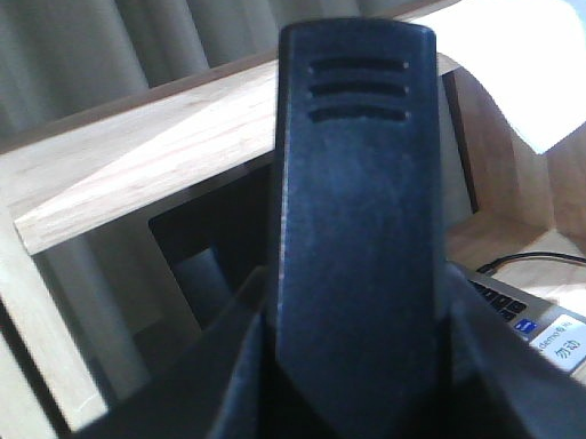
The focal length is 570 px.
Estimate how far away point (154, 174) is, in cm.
29.4
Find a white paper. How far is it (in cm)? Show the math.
Location: (569, 338)
Endpoints: (552, 322), (585, 357)
Size in the image = √((585 - 552)² + (357 - 322)²) = 48 px
Physical size ≈ 5.1 cm
Distance from the camera = focal length · physical size / size in the image = 570 · 5.1 / 48 = 60.6 cm
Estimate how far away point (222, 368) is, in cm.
8.3
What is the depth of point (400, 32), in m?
0.10
